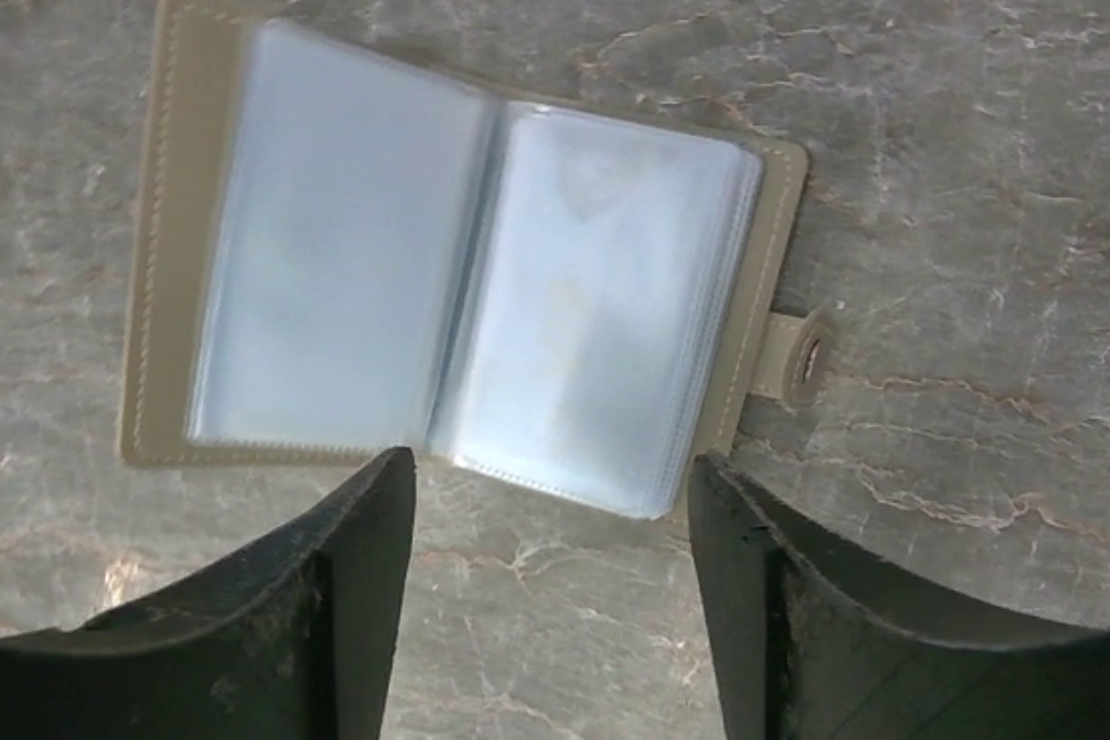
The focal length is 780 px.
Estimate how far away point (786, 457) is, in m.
0.20
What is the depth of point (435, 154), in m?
0.19
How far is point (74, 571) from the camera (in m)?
0.26
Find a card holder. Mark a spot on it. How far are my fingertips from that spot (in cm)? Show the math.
Where the fingertips would meet: at (549, 470), depth ~ 14.9 cm
Card holder: at (499, 280), depth ~ 19.9 cm
Ahead = object depth - fingertip depth = 19.9 - 14.9 = 5.0 cm
Right of the fingertips ~ -1.4 cm
Down from the fingertips ~ -4.2 cm
Straight-line distance = sqrt(ahead**2 + right**2 + down**2) = sqrt(5.0**2 + (-1.4)**2 + (-4.2)**2) = 6.7 cm
